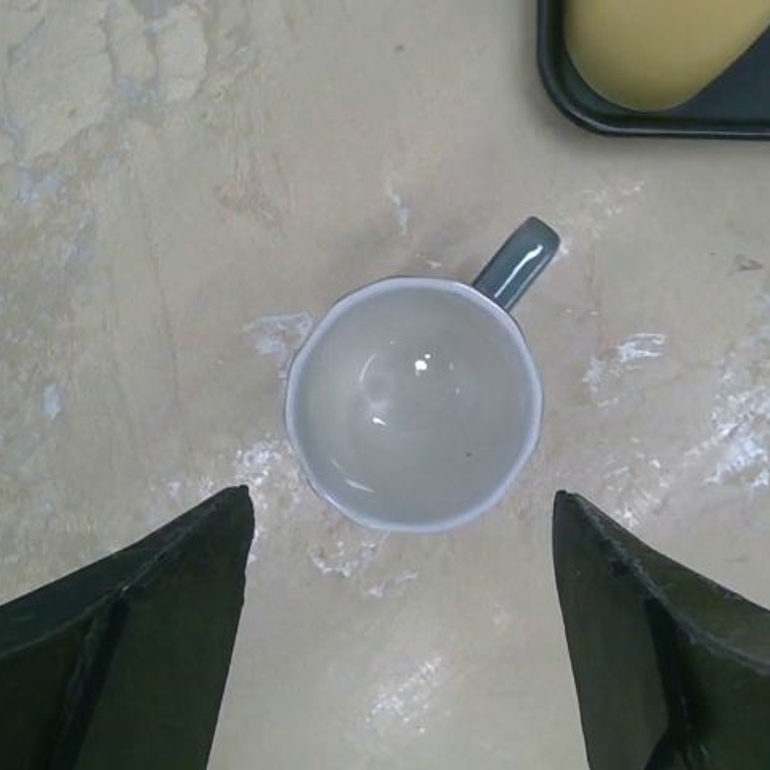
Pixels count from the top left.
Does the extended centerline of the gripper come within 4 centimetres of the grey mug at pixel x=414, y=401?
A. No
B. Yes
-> A.
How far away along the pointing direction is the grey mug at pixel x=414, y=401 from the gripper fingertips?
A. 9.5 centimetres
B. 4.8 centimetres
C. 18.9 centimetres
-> A.
